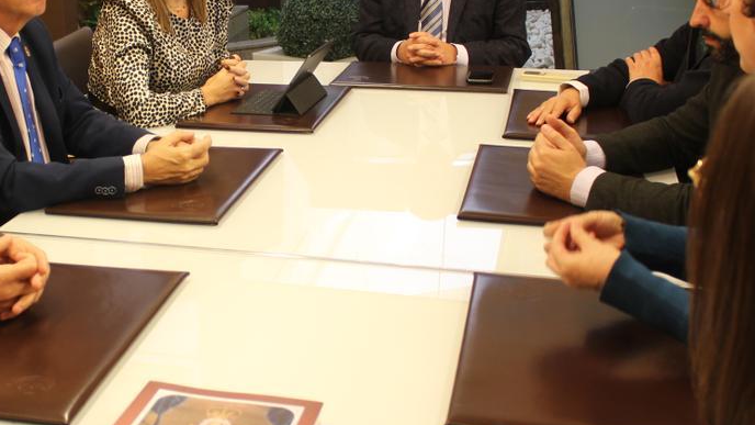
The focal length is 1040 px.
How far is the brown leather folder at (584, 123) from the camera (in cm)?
274.2
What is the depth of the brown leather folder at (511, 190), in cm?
208.6
